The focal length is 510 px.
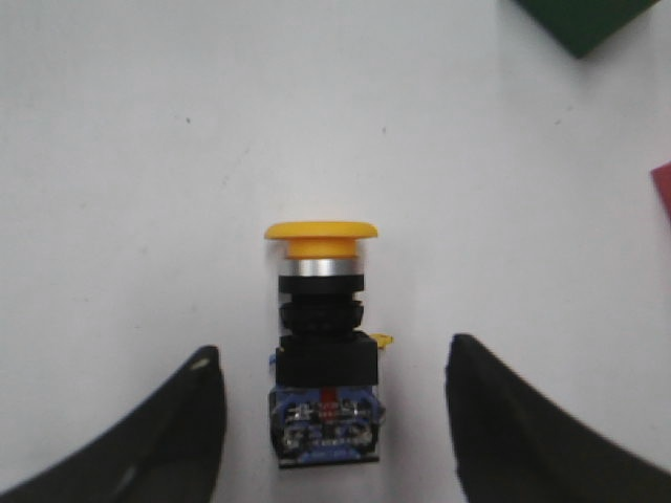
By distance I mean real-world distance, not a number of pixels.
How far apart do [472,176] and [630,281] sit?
0.077 metres

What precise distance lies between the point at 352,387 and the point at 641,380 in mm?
125

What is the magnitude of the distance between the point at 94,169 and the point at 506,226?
0.508ft

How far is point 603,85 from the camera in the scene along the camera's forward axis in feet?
0.695

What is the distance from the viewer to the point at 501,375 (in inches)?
3.70

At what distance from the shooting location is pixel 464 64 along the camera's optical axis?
0.672 feet

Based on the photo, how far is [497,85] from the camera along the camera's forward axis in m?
0.206

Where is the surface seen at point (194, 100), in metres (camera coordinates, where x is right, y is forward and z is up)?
(-0.050, 0.190, 0.051)

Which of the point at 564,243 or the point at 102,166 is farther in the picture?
the point at 564,243

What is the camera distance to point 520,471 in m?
0.077

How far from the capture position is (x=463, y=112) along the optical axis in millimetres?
203

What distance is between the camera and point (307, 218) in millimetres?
193

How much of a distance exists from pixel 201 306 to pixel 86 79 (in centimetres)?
9.1

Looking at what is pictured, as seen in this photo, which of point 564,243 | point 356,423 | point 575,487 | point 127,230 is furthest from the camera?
point 564,243

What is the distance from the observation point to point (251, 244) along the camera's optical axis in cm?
18.9

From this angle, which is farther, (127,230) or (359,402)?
(127,230)

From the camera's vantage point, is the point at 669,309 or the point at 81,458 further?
the point at 669,309

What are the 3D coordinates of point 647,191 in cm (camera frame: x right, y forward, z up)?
(12.8, 21.2, 2.0)

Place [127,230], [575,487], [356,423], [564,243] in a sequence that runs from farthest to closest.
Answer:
1. [564,243]
2. [127,230]
3. [356,423]
4. [575,487]

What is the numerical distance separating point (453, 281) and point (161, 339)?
0.109 metres

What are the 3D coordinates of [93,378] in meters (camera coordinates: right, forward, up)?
(-0.082, 0.179, -0.048)

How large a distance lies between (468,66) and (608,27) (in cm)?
5.1

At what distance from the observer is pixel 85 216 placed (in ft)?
0.597
